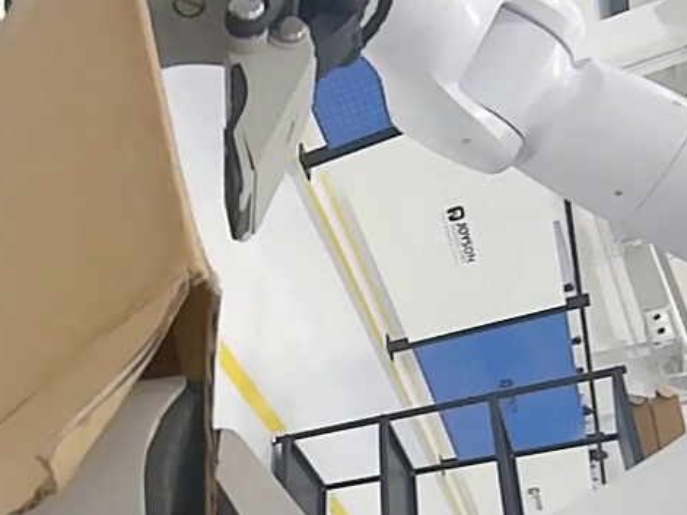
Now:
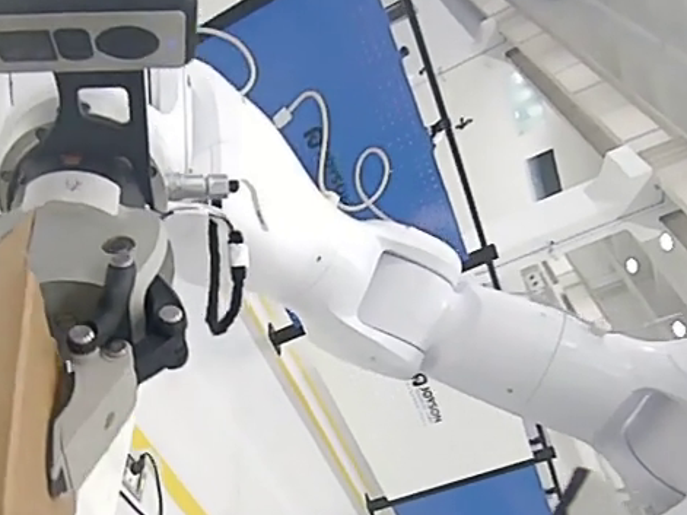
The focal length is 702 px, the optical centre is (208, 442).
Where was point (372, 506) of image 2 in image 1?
[392, 348]
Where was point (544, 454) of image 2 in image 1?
[577, 301]
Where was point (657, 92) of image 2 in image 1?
out of view
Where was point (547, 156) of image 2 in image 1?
out of view
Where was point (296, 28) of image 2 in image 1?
out of view
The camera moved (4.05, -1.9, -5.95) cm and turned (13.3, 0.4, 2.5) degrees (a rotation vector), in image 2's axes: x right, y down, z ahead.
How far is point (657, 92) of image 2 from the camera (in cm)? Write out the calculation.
Match in image 1: out of view, so can't triangulate
Estimated depth ≈ 508.7 cm
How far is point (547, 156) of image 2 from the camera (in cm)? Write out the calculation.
Match in image 1: out of view, so can't triangulate
Estimated depth ≈ 556.4 cm
